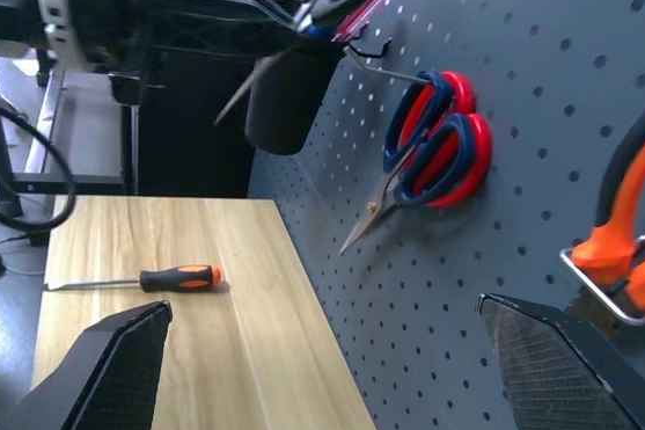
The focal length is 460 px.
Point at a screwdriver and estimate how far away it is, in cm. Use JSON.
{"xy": [189, 277], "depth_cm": 48.3}
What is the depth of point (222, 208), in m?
0.63
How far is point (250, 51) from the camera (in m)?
0.23
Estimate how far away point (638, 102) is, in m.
0.20
